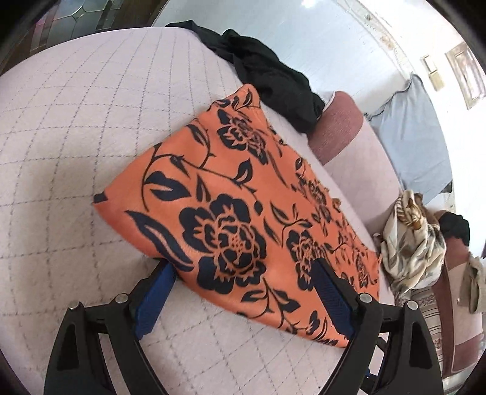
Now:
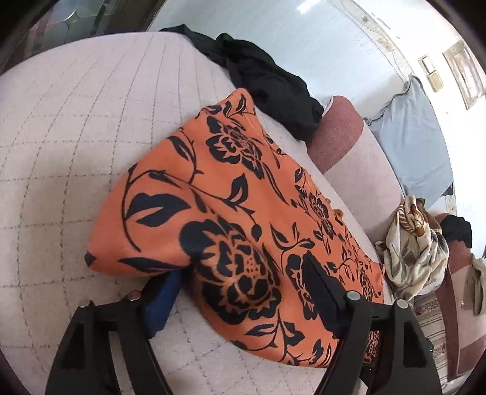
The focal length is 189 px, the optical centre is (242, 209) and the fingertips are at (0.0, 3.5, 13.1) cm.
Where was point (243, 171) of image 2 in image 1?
[248, 157]
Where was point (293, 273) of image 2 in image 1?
[294, 246]
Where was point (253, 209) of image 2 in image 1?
[256, 188]
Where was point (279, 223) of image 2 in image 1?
[280, 202]
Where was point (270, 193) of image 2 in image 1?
[272, 177]
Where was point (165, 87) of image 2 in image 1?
[178, 81]
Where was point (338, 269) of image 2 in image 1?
[334, 251]
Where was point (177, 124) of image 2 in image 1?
[191, 115]
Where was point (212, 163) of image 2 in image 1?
[222, 148]
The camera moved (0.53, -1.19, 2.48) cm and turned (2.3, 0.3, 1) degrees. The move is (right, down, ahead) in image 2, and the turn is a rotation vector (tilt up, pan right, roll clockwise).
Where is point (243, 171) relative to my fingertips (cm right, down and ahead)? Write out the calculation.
In image 1: (248, 157)
Lens distortion: small
Without the rotation = (248, 157) rotated by (-2.3, -0.3, -1) degrees = (246, 165)
Shift in y = 165 - 171 = -6 px, too small to triangulate
Depth by eye ≈ 15.1 cm
Right of the camera = (x - centre x) × depth / focal length = (243 - 242) × 15.1 / 189 = 0.1 cm
Down from the camera = (y - centre y) × depth / focal length = (171 - 209) × 15.1 / 189 = -3.0 cm
Offset = (right, down, depth) - fingertips = (0.1, -3.0, 15.1) - (0.0, 3.5, 13.1) = (0.1, -6.5, 2.0) cm
Would the fingertips close on that exact spot? no
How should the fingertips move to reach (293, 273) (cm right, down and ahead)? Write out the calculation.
In image 1: (294, 246)
Lens distortion: too large to triangulate
Depth by eye ≈ 14.2 cm
Right of the camera ≈ 4.1 cm
Down from the camera ≈ 5.2 cm
Offset = (right, down, depth) - fingertips = (4.1, 5.2, 14.2) - (0.0, 3.5, 13.1) = (4.1, 1.7, 1.1) cm
Would the fingertips close on that exact spot? no
